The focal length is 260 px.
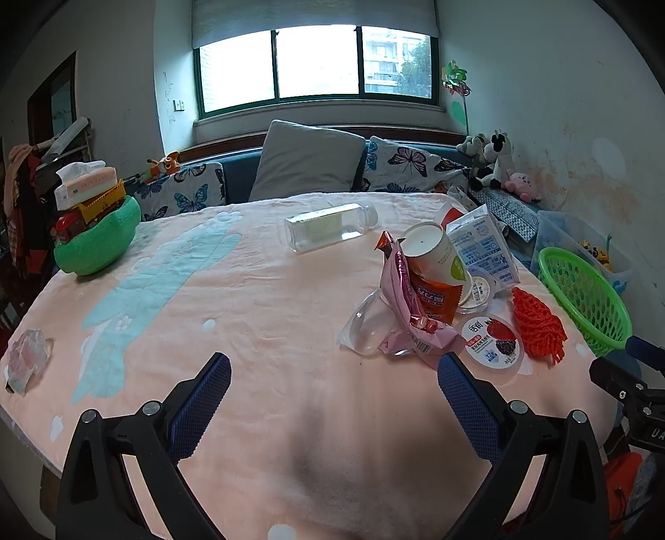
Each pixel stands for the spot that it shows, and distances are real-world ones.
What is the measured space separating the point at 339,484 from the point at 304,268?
0.961ft

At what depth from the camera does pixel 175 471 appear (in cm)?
4.0

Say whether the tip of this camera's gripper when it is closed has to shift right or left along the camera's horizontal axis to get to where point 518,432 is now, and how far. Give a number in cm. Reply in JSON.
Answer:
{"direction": "right", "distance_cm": 5.6}

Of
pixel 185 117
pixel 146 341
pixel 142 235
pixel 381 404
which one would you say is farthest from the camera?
pixel 185 117

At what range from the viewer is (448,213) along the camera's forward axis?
0.350 m

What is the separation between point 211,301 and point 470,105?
6.271 ft

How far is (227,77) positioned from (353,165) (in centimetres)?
151.1

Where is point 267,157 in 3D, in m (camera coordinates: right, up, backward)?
(-0.324, 0.630, -1.151)

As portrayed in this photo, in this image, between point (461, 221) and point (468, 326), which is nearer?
point (468, 326)

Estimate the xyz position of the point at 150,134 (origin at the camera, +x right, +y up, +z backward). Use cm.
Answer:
(-114.3, 93.6, -110.5)

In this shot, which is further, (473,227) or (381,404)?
(473,227)

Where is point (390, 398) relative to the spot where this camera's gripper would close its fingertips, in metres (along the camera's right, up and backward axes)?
(0.054, -0.070, -0.081)

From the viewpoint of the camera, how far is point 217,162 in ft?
3.848

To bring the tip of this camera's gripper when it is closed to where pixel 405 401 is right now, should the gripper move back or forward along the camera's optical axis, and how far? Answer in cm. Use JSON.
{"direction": "forward", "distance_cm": 7.8}

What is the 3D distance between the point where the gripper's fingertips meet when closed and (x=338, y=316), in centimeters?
16.8

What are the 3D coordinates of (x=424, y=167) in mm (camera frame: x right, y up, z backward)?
(480, 601, -1173)

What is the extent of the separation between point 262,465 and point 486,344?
24.2cm

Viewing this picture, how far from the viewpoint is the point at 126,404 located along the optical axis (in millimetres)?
192

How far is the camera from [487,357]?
0.217 metres

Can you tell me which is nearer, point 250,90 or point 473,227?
point 473,227

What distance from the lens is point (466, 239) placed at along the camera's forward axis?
27.7cm

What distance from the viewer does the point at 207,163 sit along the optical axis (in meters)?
1.168

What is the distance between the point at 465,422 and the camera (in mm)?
79

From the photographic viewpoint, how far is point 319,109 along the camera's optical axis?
5.358 feet

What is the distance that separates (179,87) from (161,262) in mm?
1759

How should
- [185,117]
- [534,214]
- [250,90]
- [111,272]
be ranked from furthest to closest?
[250,90], [185,117], [534,214], [111,272]

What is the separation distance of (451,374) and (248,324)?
25.0cm
